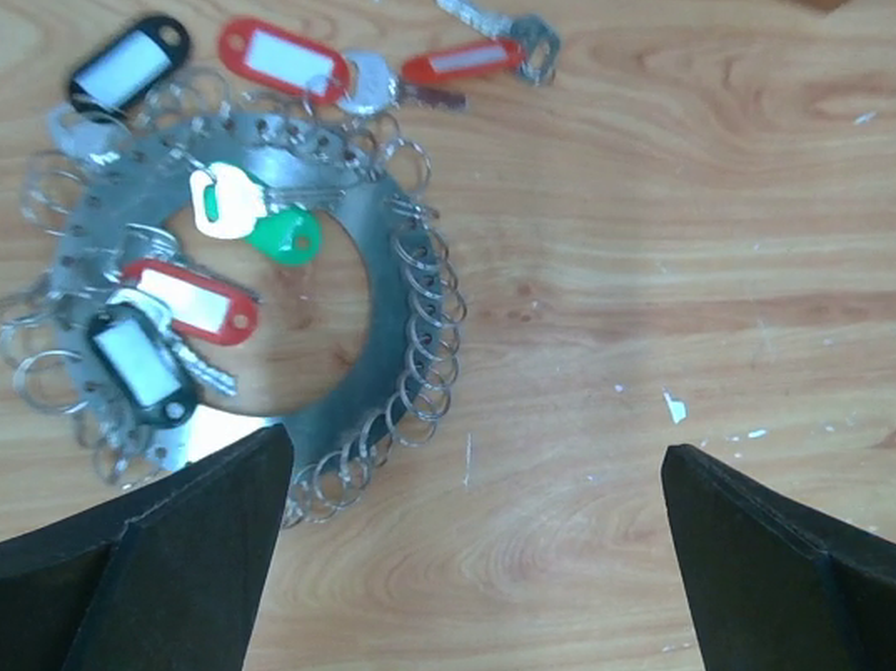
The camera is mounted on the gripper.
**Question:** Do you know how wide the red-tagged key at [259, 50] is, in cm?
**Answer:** Around 2.2 centimeters

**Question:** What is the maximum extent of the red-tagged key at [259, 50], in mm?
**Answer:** Around 49 millimeters

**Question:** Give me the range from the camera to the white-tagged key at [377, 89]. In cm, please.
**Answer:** Around 25.1 centimeters

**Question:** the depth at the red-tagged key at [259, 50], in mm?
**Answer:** Around 241 millimeters

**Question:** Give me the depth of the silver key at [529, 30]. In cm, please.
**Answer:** Around 26.2 centimeters

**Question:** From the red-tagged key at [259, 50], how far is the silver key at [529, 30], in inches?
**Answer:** Around 4.2 inches

